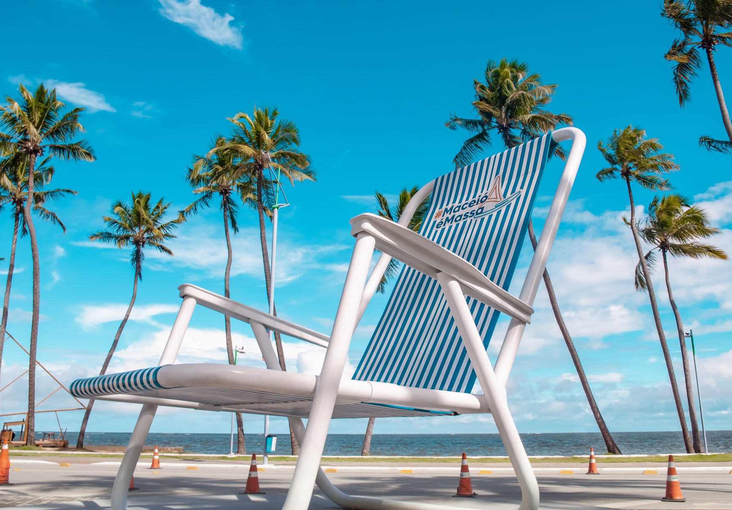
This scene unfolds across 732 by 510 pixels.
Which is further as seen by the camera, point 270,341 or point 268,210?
point 268,210

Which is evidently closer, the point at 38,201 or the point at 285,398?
the point at 285,398

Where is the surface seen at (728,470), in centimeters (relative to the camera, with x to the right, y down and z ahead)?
(695, 413, 1145)

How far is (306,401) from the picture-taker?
3.04 m

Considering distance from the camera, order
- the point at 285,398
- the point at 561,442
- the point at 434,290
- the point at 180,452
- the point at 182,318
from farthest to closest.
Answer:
the point at 561,442 → the point at 180,452 → the point at 434,290 → the point at 182,318 → the point at 285,398

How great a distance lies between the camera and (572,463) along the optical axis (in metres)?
14.3

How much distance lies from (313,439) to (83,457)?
660 inches

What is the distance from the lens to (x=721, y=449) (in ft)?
145

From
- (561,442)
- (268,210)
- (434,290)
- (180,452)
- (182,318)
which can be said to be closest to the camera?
(182,318)

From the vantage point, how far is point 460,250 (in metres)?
4.34

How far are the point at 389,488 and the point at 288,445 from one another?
71.5m

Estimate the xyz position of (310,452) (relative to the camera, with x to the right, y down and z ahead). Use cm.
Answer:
(-24, 84, 259)

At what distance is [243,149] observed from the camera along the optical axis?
21276 mm

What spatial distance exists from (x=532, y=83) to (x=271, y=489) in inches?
711

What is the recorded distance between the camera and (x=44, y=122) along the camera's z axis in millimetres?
23786

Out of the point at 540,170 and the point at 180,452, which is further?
the point at 180,452

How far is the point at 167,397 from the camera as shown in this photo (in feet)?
9.89

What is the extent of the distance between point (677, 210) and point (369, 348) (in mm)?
20999

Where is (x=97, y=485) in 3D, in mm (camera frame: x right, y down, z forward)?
(-3387, 2912, 7746)

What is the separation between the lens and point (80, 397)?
3329 millimetres

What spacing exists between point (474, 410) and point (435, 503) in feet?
5.36

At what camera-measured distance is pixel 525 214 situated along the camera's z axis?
13.3ft

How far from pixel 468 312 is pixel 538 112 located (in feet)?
63.2
